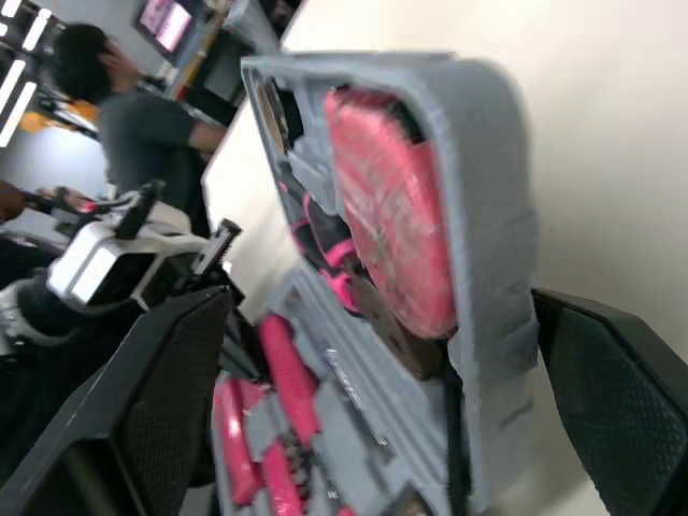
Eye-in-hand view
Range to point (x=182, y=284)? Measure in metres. I'd estimate 0.280 m.
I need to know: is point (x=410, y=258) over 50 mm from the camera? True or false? true
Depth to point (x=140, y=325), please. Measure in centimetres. About 7.3 cm.
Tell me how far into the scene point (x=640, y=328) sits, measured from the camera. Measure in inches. That's 2.7 in.
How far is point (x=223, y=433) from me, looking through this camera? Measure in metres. Approximately 0.257 m.
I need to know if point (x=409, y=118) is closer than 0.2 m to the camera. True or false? true
